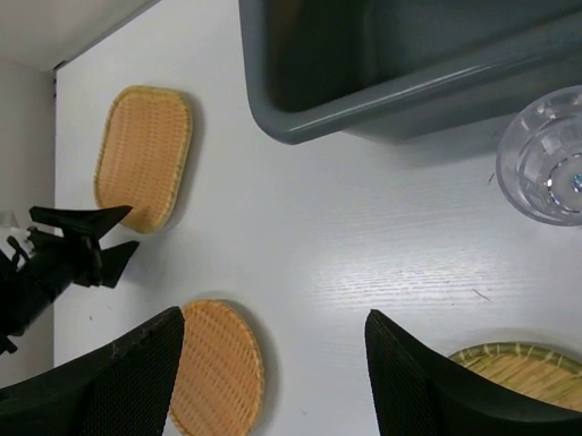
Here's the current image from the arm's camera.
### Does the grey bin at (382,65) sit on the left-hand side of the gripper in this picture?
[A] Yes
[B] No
[B] No

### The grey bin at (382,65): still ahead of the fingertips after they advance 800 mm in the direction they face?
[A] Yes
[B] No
[B] No

